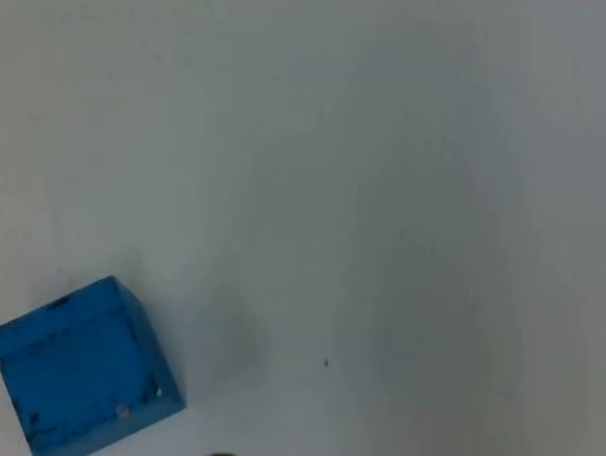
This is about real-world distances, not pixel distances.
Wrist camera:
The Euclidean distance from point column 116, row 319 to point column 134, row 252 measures 65 mm.
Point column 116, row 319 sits 302 mm from the camera.
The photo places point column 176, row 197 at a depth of 369 mm.
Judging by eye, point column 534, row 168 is 368 mm from the camera.
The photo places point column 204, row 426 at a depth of 339 mm.
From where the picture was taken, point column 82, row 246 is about 364 mm away.
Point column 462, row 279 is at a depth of 354 mm.
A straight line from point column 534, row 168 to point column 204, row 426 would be 177 mm long.
